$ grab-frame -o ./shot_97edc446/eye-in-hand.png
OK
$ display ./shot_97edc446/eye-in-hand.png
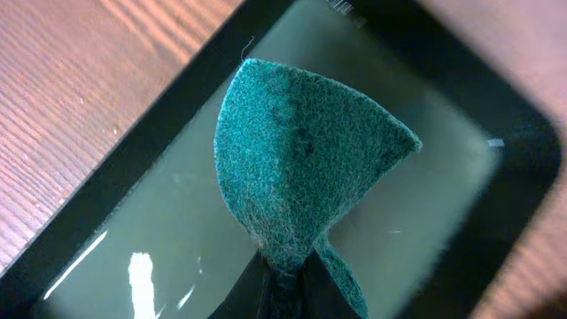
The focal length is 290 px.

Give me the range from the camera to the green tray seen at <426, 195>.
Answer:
Around 0.184 m
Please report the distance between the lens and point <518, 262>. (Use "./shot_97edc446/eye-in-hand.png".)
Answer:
Around 0.196 m
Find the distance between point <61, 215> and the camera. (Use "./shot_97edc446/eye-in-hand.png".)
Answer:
Around 0.135 m
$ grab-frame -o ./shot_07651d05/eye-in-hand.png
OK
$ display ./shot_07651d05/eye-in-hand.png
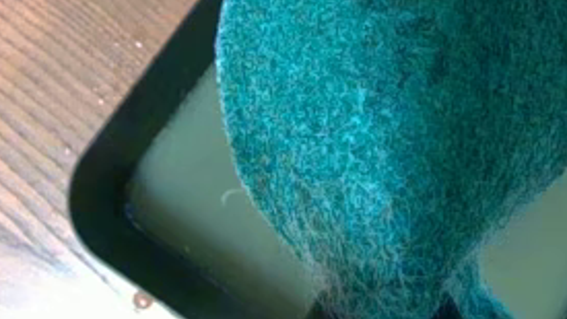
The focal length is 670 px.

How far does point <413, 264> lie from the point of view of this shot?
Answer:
Around 0.076 m
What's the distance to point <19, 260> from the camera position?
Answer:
Around 0.277 m
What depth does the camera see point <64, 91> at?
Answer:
Around 0.277 m
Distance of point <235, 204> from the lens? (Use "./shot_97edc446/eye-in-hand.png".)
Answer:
Around 0.083 m
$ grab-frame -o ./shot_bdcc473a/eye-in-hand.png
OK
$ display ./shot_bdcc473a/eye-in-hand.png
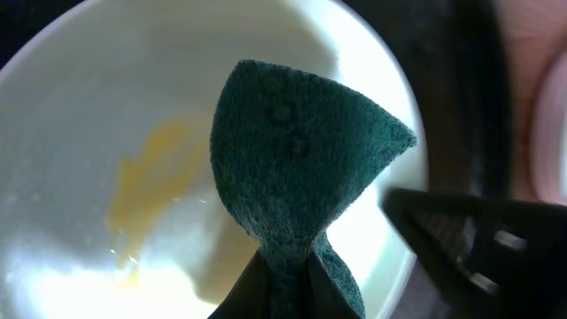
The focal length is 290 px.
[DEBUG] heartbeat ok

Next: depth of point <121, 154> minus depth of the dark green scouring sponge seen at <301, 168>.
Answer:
Around 0.029 m
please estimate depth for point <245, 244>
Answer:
Around 0.132 m
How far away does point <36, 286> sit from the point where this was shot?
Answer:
Around 0.097 m
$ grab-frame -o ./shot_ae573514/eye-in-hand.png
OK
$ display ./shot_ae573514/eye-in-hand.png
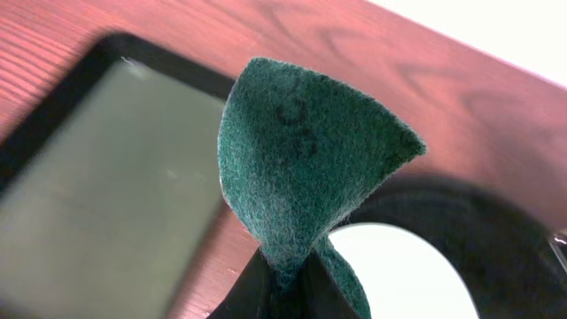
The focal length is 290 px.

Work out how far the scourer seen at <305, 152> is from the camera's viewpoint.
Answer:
Around 0.079 m
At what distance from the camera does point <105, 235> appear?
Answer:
Around 0.249 m
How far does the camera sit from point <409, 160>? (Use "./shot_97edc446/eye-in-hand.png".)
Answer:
Around 0.183 m
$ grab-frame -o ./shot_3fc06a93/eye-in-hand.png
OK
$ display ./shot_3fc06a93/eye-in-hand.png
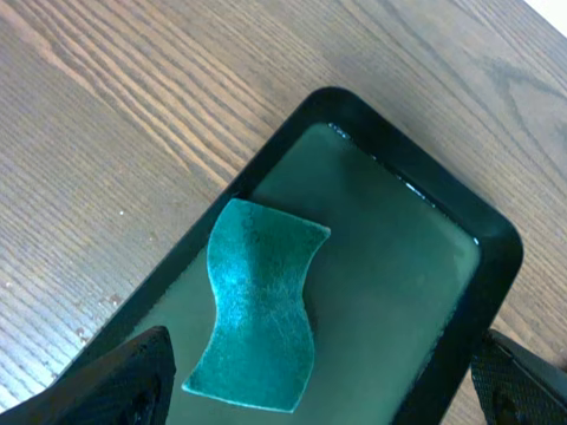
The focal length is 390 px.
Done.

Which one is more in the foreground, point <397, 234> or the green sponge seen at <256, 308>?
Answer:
The green sponge seen at <256, 308>
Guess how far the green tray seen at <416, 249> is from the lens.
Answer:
Around 0.278 m
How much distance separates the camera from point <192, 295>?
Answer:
Around 0.251 m
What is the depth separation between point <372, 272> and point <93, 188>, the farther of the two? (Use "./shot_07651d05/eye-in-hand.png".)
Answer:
Around 0.191 m
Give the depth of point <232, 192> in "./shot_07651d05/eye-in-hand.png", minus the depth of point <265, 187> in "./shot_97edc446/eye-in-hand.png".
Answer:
0.189 m
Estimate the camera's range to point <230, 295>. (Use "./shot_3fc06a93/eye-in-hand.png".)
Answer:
Around 0.228 m
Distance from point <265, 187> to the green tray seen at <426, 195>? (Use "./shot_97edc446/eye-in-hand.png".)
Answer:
Around 0.141 m
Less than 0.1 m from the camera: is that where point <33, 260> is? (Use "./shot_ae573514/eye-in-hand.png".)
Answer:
No
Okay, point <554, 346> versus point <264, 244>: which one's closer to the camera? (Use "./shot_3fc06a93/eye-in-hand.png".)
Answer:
Point <264, 244>
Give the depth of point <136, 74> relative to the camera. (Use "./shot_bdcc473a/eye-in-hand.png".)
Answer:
Around 0.107 m
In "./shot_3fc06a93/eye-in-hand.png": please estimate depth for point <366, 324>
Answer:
Around 0.261 m
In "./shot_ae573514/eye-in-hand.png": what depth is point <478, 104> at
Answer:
Around 0.363 m
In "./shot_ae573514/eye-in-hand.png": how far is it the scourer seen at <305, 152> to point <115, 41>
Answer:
Around 0.316 m
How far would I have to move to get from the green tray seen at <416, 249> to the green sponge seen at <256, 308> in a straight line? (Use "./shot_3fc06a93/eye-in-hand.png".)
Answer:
Around 0.129 m
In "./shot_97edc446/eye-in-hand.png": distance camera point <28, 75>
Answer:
Around 0.158 m
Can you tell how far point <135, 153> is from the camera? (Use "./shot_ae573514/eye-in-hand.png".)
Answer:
Around 0.277 m
